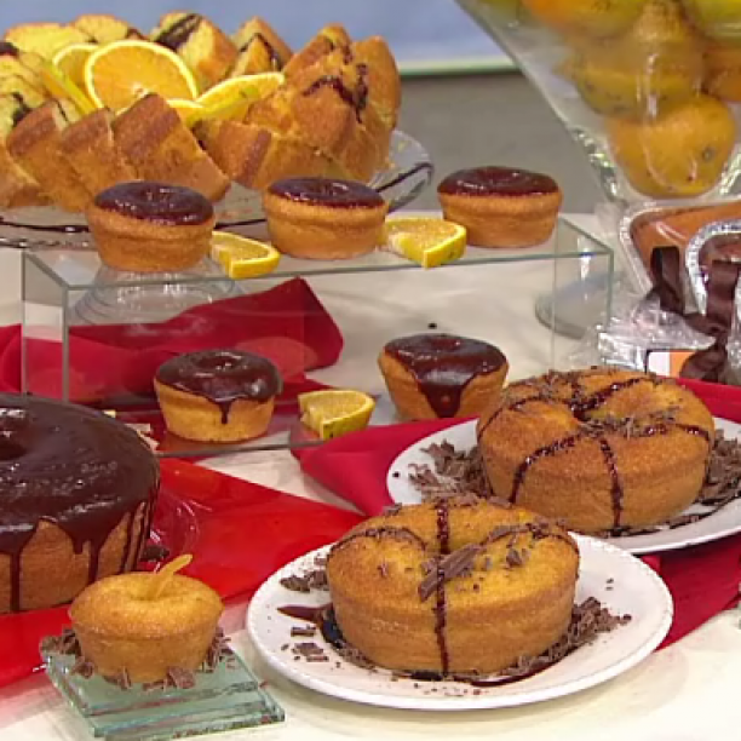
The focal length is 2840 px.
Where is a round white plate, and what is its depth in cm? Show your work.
Position in the image: (458, 696)
Endpoints: (265, 660), (668, 624)
Size in the image = sqrt((668 - 265)^2 + (660 - 624)^2) = 405 px
Actual size: about 20.0 cm
Depth = focal length * actual size / size in the image = 2840 * 20.0 / 405 = 140.2 cm
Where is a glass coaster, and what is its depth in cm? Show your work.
Position in the image: (165, 705)
Endpoints: (63, 695), (283, 712)
Size in the image = sqrt((283 - 63)^2 + (712 - 695)^2) = 221 px
Actual size: about 10.7 cm
Depth = focal length * actual size / size in the image = 2840 * 10.7 / 221 = 137.5 cm
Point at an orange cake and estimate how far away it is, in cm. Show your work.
Position in the image: (453, 587)
Endpoints: (329, 590), (574, 580)
Size in the image = sqrt((574 - 329)^2 + (590 - 580)^2) = 245 px
Actual size: about 12.1 cm
Depth = focal length * actual size / size in the image = 2840 * 12.1 / 245 = 140.3 cm
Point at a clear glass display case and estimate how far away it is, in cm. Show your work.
Position in the image: (294, 320)
Endpoints: (23, 344), (609, 296)
Size in the image = sqrt((609 - 23)^2 + (344 - 296)^2) = 588 px
Actual size: about 39.3 cm
Depth = focal length * actual size / size in the image = 2840 * 39.3 / 588 = 189.8 cm
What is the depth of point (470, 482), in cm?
161.9
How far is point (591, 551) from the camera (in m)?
1.49
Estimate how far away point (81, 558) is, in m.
1.48
